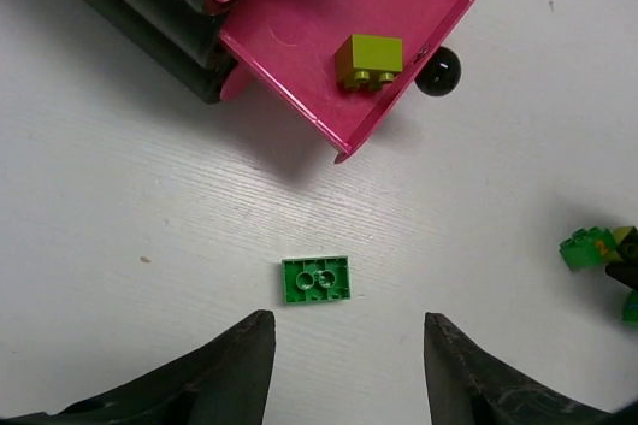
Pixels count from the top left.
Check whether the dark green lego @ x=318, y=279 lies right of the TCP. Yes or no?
no
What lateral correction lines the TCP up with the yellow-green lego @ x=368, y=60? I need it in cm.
0.7 centimetres right, roughly.
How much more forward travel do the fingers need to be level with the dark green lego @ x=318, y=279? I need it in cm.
Close to 13.0 centimetres.
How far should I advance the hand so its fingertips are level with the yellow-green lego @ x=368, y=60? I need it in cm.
Around 18.5 centimetres forward.
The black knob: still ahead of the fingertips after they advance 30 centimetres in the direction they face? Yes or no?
no
